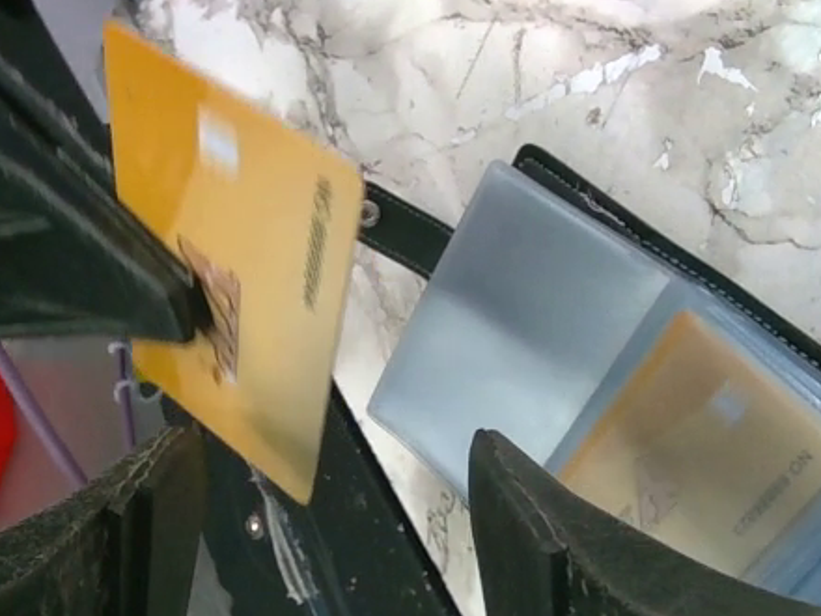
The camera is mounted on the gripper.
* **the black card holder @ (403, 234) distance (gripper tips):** 142 mm
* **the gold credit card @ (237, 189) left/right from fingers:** left 14 mm
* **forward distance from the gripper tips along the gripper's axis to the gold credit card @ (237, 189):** 17 mm
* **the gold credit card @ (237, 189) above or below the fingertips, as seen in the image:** above
